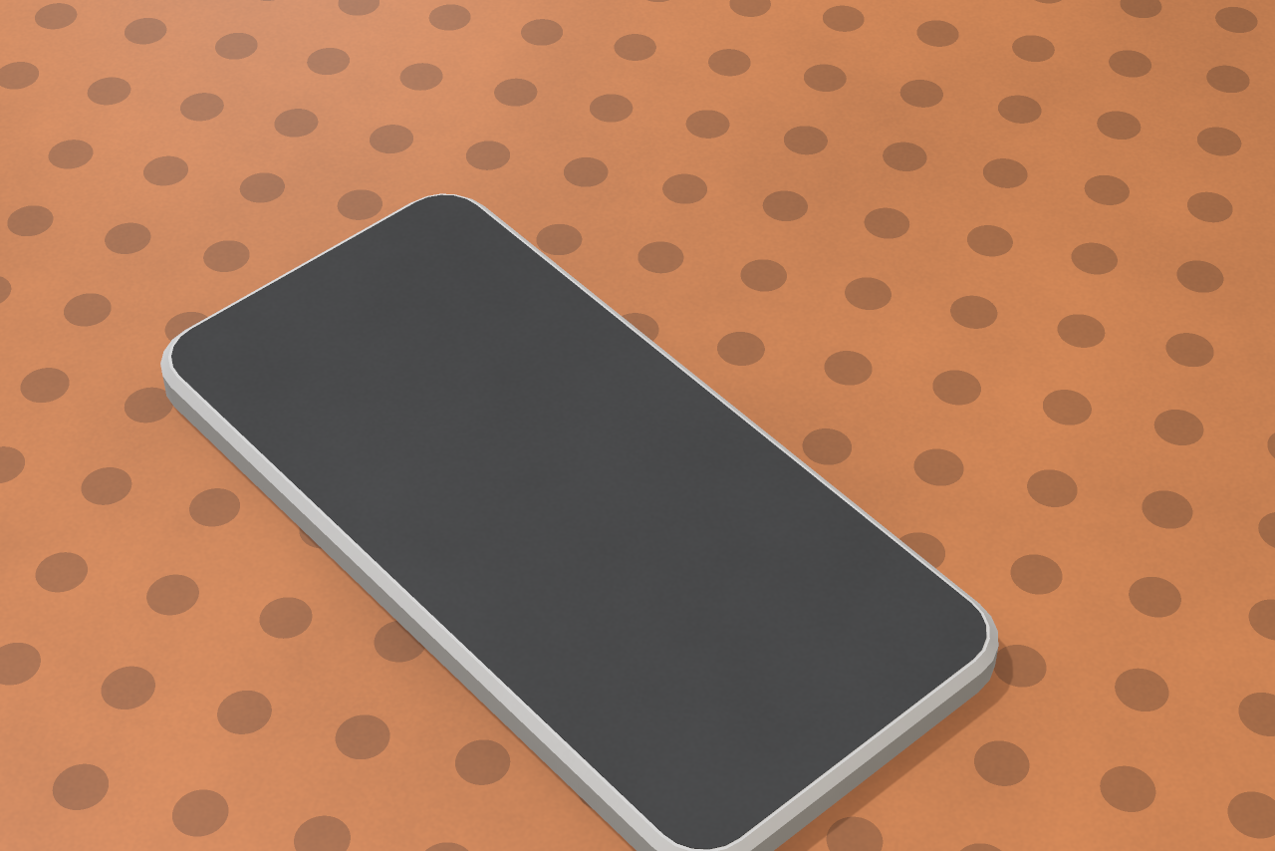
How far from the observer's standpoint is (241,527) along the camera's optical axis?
42.2 cm

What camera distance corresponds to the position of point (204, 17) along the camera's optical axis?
51.4 centimetres

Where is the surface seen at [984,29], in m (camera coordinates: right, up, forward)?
(0.070, 0.080, 0.513)

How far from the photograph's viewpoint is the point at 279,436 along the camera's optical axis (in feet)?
1.393

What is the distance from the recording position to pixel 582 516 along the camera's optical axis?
0.413 meters

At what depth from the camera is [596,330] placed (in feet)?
1.451

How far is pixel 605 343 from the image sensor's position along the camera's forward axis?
0.440m

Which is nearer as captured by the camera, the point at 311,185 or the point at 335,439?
the point at 335,439

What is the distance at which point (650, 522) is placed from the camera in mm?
412

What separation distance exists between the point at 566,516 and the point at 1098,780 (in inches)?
3.72

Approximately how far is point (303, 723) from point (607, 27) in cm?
17.9

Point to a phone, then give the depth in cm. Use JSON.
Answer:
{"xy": [582, 529], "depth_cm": 41.1}

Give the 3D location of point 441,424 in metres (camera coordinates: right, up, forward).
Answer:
(-0.033, 0.000, 0.427)

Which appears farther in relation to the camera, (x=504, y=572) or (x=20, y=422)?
(x=20, y=422)

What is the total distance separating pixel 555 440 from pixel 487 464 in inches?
0.49

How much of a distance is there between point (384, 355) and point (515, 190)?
2.21 inches

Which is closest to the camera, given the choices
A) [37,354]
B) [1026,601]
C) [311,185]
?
[1026,601]

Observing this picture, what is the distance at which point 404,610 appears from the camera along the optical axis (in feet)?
1.318
